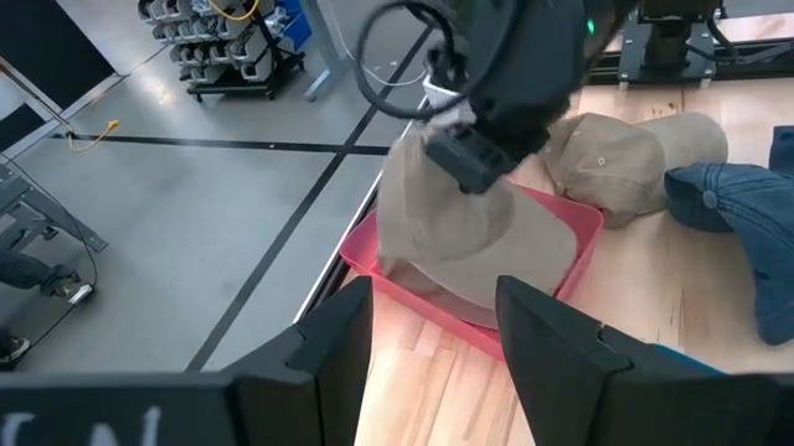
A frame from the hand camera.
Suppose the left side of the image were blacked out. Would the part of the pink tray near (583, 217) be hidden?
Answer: no
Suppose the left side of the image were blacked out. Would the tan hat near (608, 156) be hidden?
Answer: no
